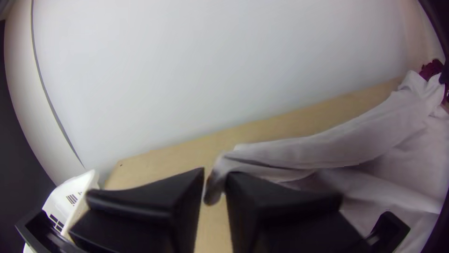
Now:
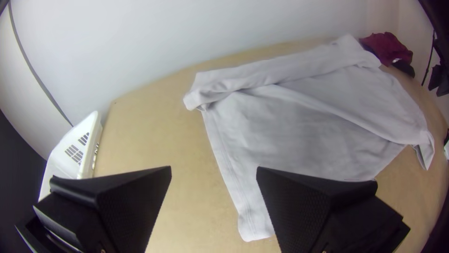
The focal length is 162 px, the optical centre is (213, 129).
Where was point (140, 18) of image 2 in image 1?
[161, 55]
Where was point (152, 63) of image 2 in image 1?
[176, 117]
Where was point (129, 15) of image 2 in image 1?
[147, 49]
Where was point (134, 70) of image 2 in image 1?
[153, 123]
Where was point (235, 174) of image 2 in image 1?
out of view
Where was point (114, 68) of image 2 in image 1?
[128, 117]
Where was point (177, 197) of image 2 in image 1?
out of view
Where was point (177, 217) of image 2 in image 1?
out of view
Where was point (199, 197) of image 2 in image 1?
out of view
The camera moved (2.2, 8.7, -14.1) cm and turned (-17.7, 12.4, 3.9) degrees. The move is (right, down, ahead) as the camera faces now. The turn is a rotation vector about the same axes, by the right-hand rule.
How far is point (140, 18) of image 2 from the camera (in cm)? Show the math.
In image 1: (161, 55)
Lens distortion: too large to triangulate
Depth by eye ≈ 38.7 cm
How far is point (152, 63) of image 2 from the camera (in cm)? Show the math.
In image 1: (176, 117)
Lens distortion: too large to triangulate
Depth by eye ≈ 50.8 cm
